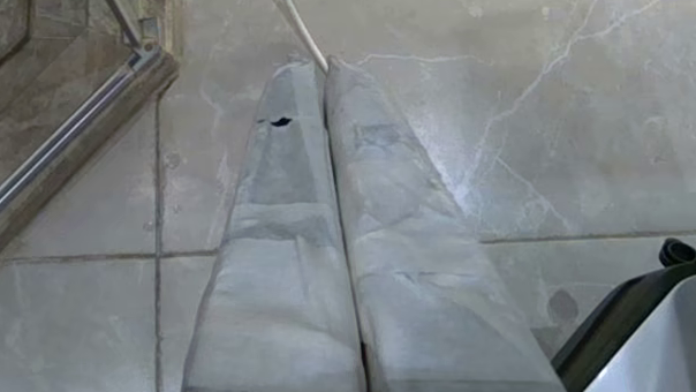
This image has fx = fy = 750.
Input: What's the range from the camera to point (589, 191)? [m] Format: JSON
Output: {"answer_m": 0.661}
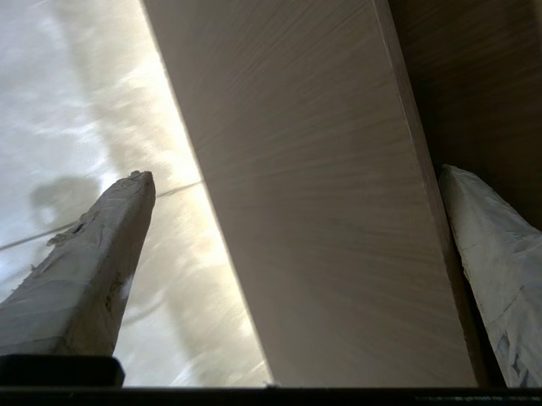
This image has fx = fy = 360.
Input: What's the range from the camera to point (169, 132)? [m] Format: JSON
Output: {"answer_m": 0.498}
